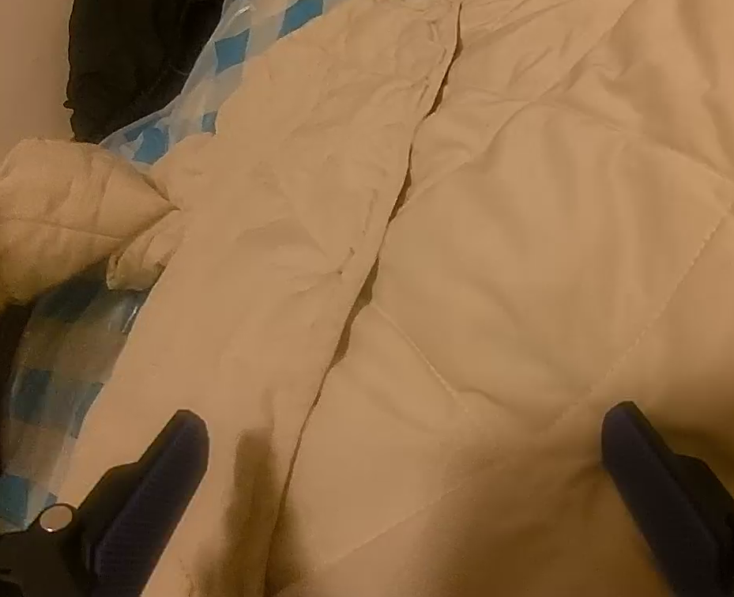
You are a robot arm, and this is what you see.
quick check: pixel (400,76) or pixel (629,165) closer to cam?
pixel (629,165)
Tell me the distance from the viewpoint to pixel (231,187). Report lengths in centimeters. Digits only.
33.9
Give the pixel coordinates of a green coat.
not found
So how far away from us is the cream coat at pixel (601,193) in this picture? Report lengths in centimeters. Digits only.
12.8
